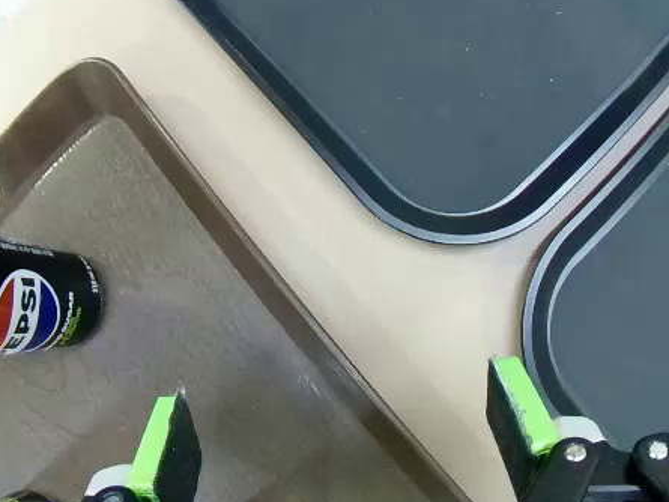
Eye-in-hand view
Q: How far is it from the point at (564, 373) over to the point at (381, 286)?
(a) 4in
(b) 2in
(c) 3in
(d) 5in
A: a
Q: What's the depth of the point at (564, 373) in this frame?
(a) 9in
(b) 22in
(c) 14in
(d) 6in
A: a
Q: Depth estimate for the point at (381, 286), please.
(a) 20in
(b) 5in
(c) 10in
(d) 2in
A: c
